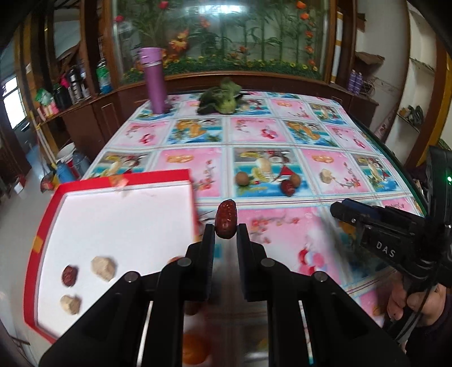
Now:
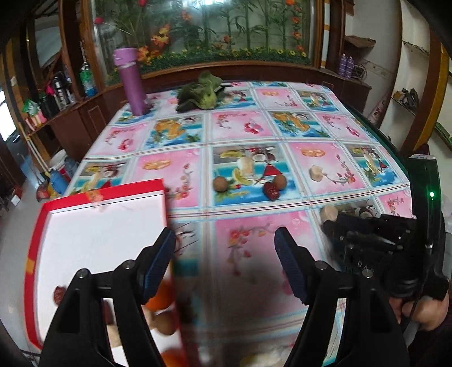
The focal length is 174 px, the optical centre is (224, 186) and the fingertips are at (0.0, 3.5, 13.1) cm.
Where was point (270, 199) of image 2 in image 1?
[286, 195]
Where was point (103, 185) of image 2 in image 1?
[124, 173]
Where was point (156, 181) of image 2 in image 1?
[183, 171]
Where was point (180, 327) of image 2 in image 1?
[203, 308]
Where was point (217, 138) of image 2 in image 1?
[237, 140]
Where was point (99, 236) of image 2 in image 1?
[119, 219]
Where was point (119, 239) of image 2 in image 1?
[141, 223]
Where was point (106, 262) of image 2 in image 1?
[125, 244]
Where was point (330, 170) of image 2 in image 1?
[338, 175]
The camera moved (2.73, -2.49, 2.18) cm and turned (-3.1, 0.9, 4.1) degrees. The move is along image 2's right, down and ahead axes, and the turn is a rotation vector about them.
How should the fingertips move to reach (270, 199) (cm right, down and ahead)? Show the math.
Same point in image 1: (286, 195)
Lens distortion: small
Corrected for the turn = (286, 195) rotated by (3.1, -0.9, -4.1) degrees = (283, 181)
Parallax in y = 181 − 199 = -18 px
Pixels from centre = 181 − 186 = -5 px
Depth = (focal length × move down − pixels from centre × move ahead) / parallax = (174 × (-2.49) − (-5) × 2.18) / (-18) = (-433.26 − (-10.9)) / (-18) = -422.36 / (-18) = 23.5 cm
Right of the camera = (x − centre x) × depth / focal length = (270 − 224) × 23.5 / 174 = 6.2 cm
Down from the camera = (y − centre y) × depth / focal length = (199 − 186) × 23.5 / 174 = 1.8 cm
From the fingertips = (right, down, depth) − fingertips = (6.2, 1.8, 23.5) − (0.0, 3.5, 13.1) = (6.2, -1.7, 10.4) cm
Between the fingers? no
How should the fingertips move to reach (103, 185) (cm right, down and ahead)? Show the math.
Same point in image 1: (124, 173)
Lens distortion: too large to triangulate
Estimated depth ≈ 26.7 cm
Right of the camera ≈ -22.5 cm
Down from the camera ≈ -0.2 cm
From the fingertips = (right, down, depth) − fingertips = (-22.5, -0.2, 26.7) − (0.0, 3.5, 13.1) = (-22.5, -3.7, 13.6) cm
Between the fingers? no
